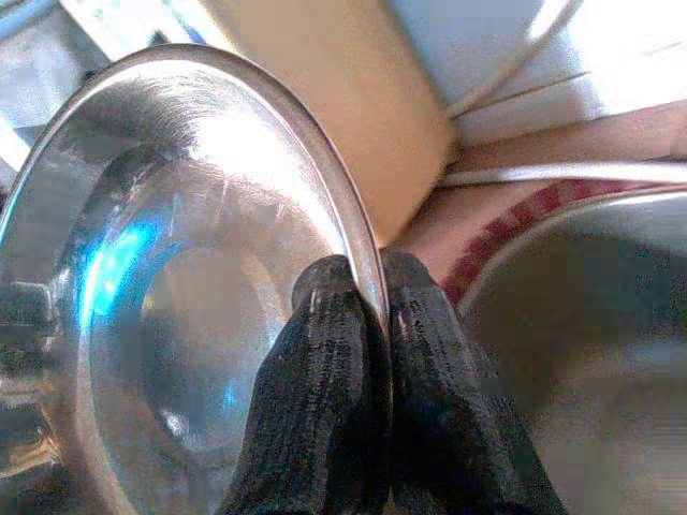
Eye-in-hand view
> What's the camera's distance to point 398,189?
about 330 millimeters
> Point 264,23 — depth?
about 269 millimeters
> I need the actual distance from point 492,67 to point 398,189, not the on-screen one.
about 126 millimeters
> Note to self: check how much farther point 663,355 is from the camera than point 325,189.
about 215 millimeters
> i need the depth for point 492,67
about 341 millimeters
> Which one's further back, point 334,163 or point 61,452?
point 61,452
